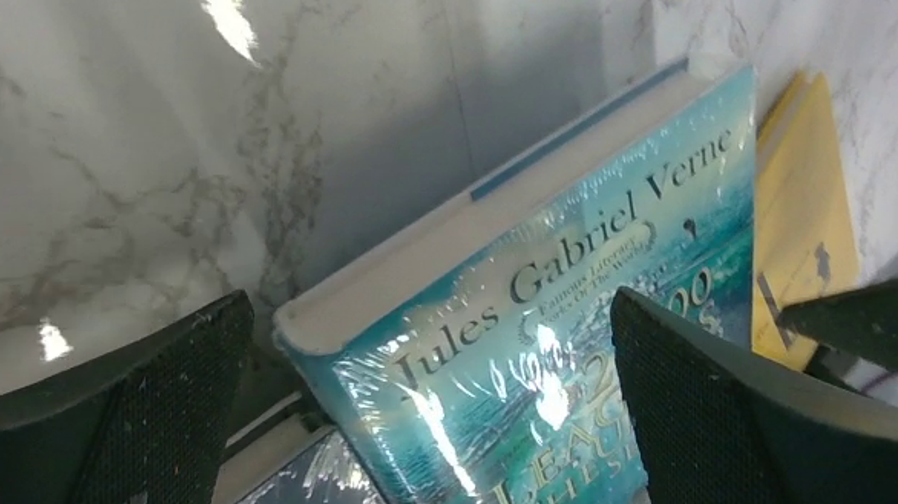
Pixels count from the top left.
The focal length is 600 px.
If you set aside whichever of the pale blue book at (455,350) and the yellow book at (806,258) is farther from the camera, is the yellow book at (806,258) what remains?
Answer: No.
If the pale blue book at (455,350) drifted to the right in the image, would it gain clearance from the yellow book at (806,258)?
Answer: No.
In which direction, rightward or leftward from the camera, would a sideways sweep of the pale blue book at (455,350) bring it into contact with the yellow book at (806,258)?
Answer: Rightward.
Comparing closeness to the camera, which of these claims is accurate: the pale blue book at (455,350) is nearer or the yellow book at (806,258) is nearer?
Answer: The pale blue book is nearer.
